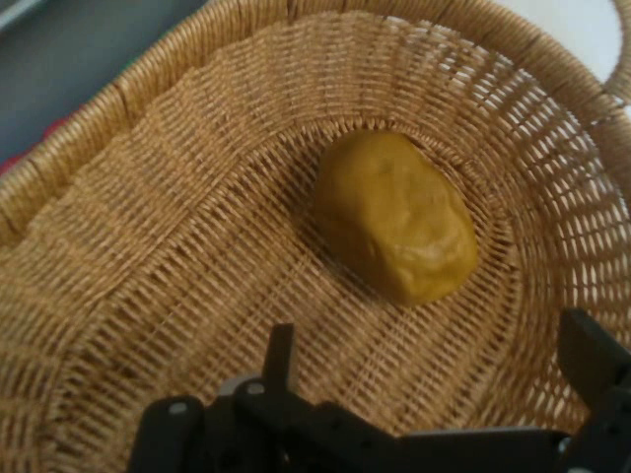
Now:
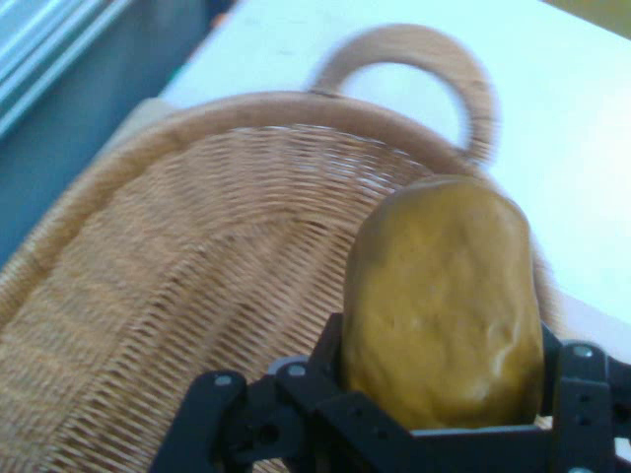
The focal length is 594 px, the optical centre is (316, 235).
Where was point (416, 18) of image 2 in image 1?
out of view
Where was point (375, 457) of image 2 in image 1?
on the gripper
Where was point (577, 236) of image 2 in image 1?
out of view
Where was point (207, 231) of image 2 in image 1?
[295, 121]
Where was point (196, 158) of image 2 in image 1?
[303, 35]
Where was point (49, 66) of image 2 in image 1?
out of view
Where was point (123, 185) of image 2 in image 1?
[227, 45]
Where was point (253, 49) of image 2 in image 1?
out of view
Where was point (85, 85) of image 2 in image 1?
out of view
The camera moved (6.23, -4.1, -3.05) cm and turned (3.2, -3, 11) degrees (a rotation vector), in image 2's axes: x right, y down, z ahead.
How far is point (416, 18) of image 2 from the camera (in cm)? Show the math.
Same point in image 1: out of view, so can't triangulate
Depth ~ 45.6 cm
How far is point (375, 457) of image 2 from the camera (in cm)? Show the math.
Same point in image 1: it moves with the camera, so can't triangulate
Depth ~ 9.7 cm
